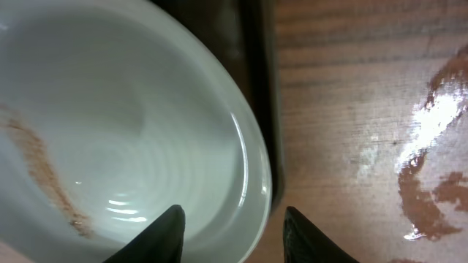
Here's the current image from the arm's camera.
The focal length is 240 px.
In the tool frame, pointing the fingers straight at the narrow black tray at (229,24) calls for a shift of 0.1 cm to the left and 7.0 cm up.
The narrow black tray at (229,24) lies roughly 8.6 cm from the fingertips.
